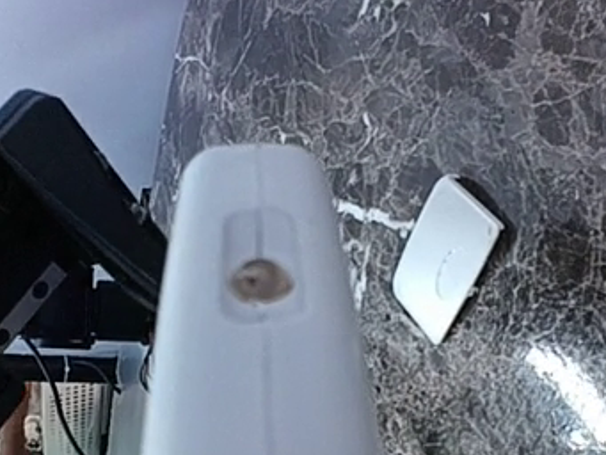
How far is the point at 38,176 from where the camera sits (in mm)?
129

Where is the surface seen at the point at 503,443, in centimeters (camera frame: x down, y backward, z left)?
(6.3, -16.8, -6.1)

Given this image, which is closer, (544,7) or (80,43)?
(544,7)

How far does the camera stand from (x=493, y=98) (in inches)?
7.37

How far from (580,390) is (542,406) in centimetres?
1.5

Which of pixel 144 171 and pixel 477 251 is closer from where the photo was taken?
pixel 477 251

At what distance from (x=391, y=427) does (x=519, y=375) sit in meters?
0.07

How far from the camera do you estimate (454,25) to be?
0.683 feet

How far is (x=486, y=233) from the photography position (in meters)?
0.18

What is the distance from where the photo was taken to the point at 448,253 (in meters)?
0.20

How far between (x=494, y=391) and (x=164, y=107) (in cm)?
61.3

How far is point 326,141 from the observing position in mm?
297

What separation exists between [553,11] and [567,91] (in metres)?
0.03

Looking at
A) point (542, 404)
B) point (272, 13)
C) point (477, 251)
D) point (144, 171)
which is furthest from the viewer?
point (144, 171)

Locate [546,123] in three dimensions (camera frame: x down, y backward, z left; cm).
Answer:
(-3.1, -16.6, -7.0)

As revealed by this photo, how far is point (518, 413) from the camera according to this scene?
0.16 metres

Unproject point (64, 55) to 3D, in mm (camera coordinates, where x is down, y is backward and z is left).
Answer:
(-201, -644, 268)

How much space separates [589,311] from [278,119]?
24.4 cm

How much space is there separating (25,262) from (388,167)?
0.14 meters

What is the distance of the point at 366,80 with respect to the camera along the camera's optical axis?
0.861 feet

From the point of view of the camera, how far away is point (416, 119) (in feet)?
0.74

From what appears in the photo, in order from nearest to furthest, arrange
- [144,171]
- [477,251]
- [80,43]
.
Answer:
[477,251] → [80,43] → [144,171]
